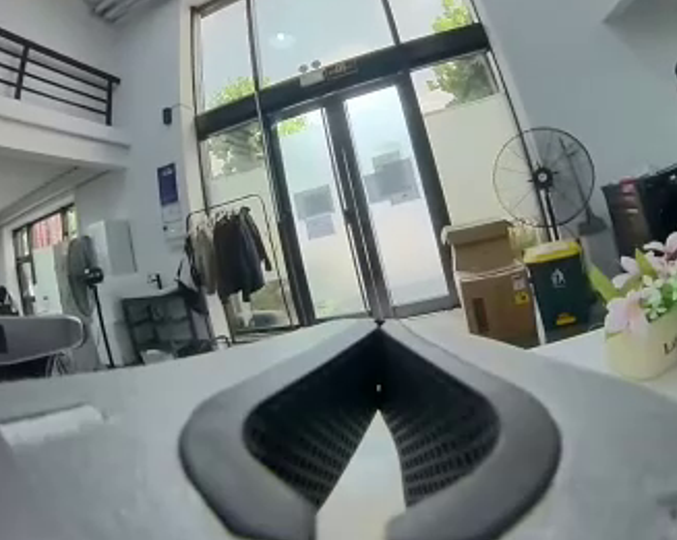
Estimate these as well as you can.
Where in the image do you see the flowers, and how far from the camera (in meters)? It may not be in the frame, in which case answer 'missing'. 657,305, 0.26 m
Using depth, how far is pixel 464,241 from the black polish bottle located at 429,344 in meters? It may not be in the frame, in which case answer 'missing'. missing
Please tell me the depth of pixel 452,294 as seen from the camera. Give it in meters. 2.87 m
